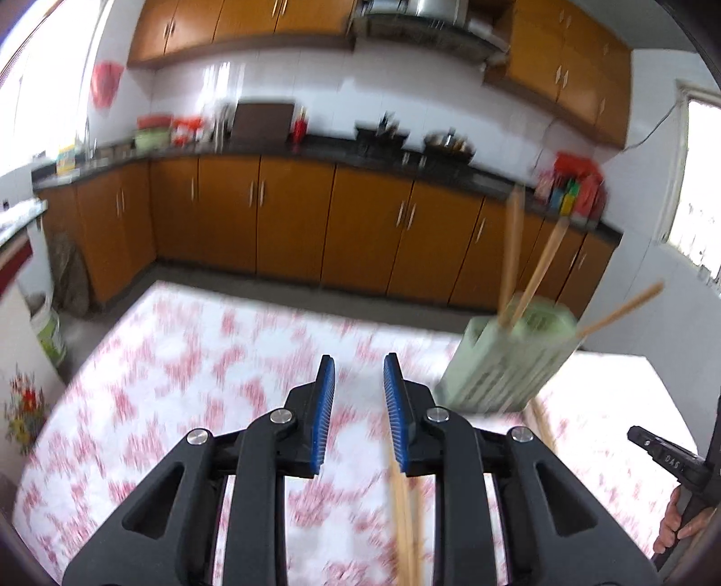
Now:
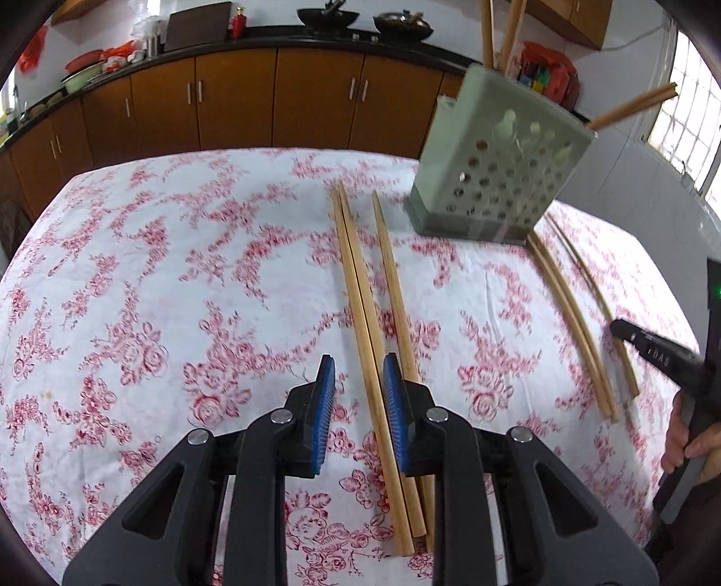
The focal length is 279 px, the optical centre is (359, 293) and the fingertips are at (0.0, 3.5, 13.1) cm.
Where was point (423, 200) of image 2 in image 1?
[448, 392]
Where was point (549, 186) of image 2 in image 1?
[543, 376]
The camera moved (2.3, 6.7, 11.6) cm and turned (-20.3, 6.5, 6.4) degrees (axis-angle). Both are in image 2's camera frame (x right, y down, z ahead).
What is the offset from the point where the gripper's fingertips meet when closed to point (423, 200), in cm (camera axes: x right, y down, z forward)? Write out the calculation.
Same point in image 1: (448, 392)
Lens distortion: too large to triangulate
Depth ≈ 21.3 cm
Right of the camera ≈ 5.2 cm
Down from the camera ≈ -7.5 cm
From the fingertips = (right, down, depth) - fingertips = (5.2, -7.5, 21.3) - (0.0, 3.5, 13.1) = (5.2, -11.0, 8.2) cm
Between the fingers? no
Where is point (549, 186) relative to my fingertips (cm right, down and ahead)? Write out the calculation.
Same point in image 1: (543, 376)
Lens distortion: too large to triangulate
Depth ≈ 18.8 cm
Right of the camera ≈ 16.5 cm
Down from the camera ≈ -9.2 cm
From the fingertips = (right, down, depth) - fingertips = (16.5, -9.2, 18.8) - (0.0, 3.5, 13.1) = (16.5, -12.7, 5.7) cm
Between the fingers? no
